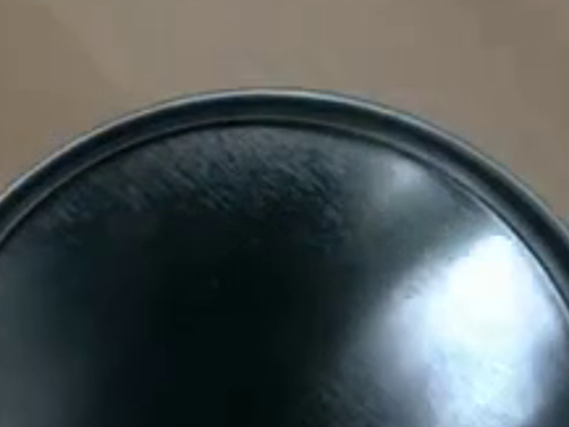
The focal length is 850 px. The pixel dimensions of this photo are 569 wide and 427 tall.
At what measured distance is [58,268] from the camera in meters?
0.080

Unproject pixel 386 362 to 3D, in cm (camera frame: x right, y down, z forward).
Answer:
(0.9, 1.4, 7.9)

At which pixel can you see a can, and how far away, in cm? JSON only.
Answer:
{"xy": [271, 407], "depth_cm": 7.7}

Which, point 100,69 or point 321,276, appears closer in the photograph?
point 321,276

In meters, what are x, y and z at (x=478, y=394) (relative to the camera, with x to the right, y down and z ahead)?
(0.017, 0.016, 0.079)

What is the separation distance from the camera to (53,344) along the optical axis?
0.254 ft

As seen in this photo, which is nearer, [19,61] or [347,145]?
[347,145]

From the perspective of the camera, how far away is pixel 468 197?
84mm

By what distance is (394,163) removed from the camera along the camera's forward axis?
8.4cm

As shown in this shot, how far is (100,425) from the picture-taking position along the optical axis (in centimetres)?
7.6

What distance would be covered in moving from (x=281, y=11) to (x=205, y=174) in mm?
118

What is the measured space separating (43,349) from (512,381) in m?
0.043

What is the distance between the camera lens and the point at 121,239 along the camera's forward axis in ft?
0.265

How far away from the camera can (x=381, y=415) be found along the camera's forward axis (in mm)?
78

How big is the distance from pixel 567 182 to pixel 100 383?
0.452 feet

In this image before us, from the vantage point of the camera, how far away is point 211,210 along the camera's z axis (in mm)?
82

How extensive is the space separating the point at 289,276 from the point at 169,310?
0.039 feet
